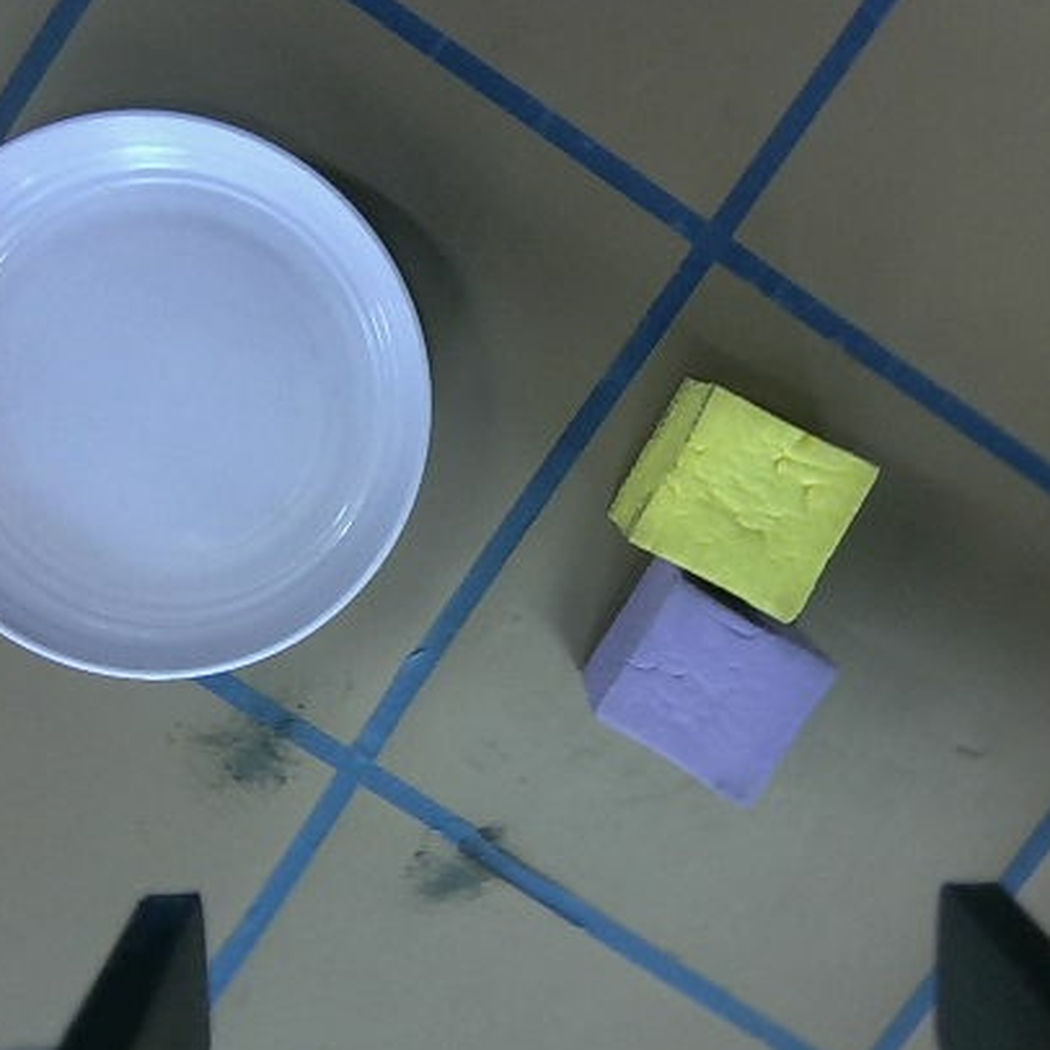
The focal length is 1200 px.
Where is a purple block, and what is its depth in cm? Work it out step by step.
Position in the image: (709, 684)
Opposite edges: (661, 754), (744, 614)
Size in pixels = sqrt((744 - 661)**2 + (754 - 614)**2) = 163 px
Real size ~ 5.5 cm
Depth = focal length * real size / size in pixels = 1200 * 5.5 / 163 = 40.5 cm
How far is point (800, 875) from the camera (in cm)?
46.5
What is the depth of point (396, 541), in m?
0.45
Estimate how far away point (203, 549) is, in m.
0.45
